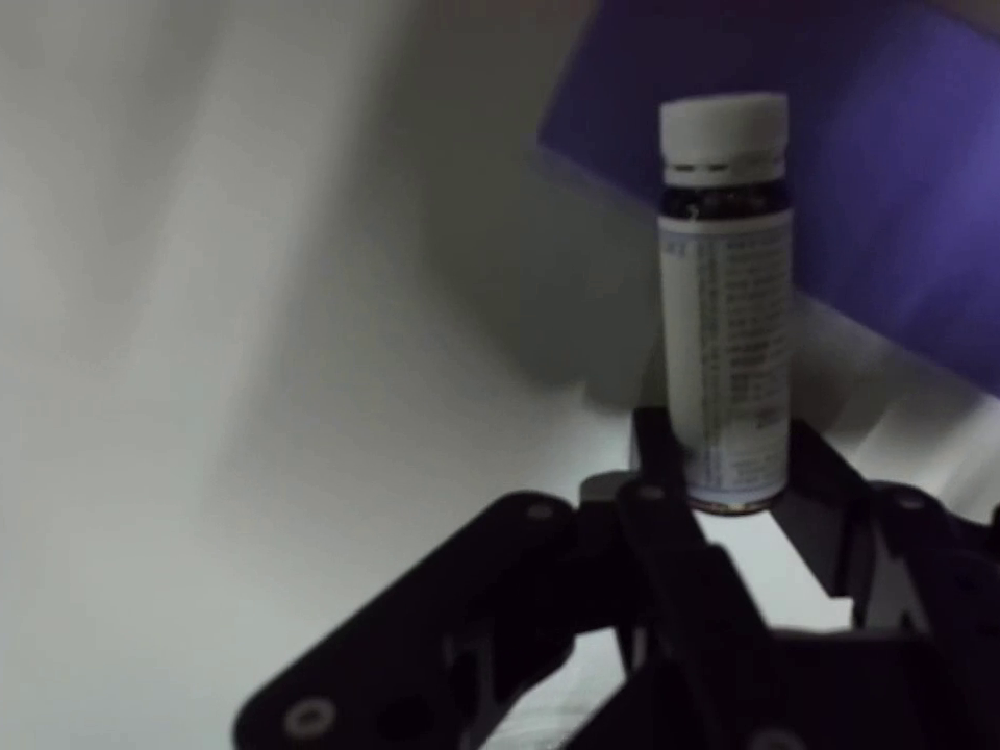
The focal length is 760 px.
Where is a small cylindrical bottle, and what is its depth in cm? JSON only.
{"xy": [727, 343], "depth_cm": 14.0}
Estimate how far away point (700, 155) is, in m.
0.132
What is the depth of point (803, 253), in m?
0.157
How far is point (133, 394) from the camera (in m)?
0.176
